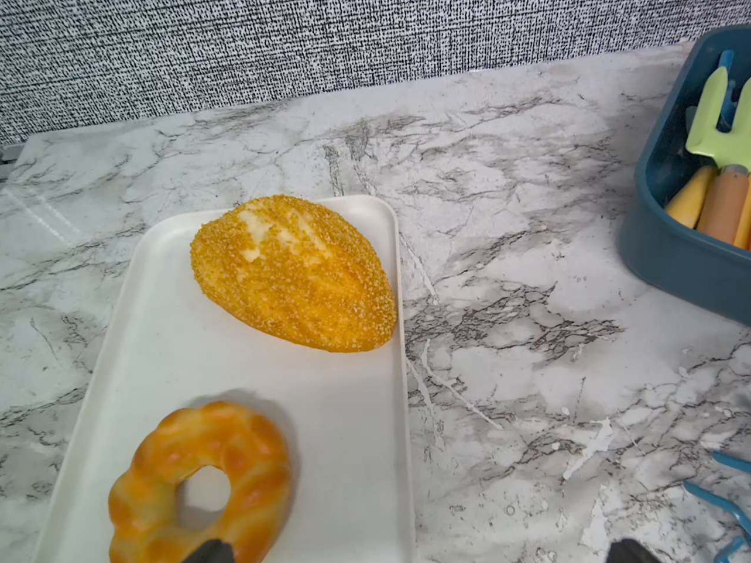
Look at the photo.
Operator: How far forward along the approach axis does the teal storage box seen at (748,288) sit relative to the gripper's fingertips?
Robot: 6.3 inches.
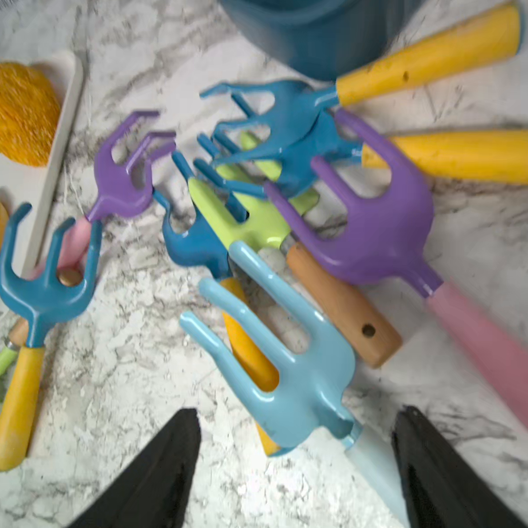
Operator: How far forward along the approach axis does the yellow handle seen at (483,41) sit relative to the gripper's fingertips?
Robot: 5.4 inches.
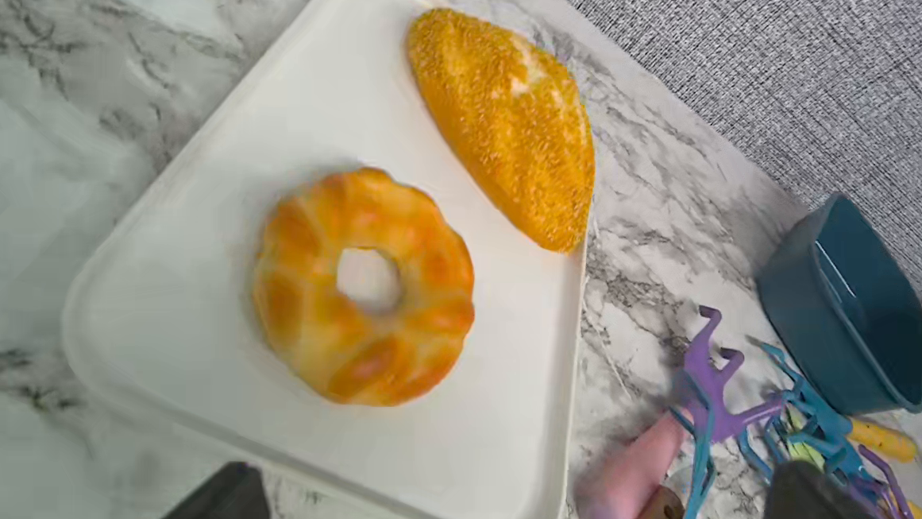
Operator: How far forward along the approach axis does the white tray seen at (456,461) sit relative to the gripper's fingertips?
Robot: 4.0 inches.
